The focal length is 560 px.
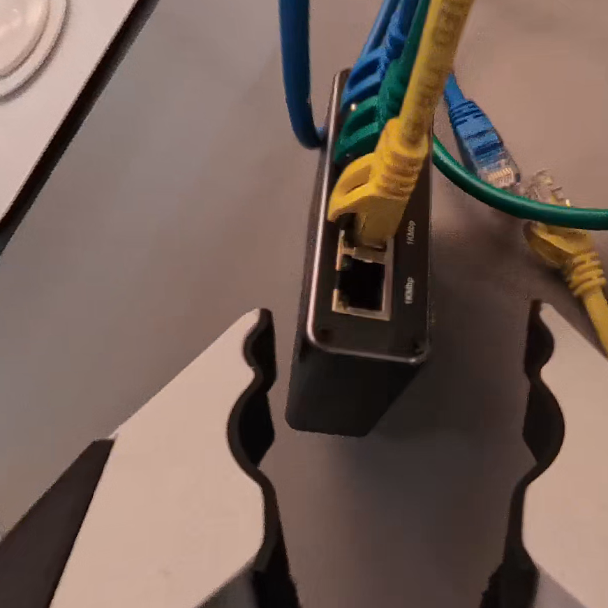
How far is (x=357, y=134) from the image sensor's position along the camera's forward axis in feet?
0.43

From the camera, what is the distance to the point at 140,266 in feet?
0.93

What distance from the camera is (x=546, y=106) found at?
7.47 inches

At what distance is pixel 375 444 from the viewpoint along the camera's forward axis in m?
0.19

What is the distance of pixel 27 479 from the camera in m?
0.28

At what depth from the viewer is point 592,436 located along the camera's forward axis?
0.08 meters

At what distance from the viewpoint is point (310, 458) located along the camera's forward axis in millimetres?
199

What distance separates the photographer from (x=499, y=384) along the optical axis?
16.9 cm
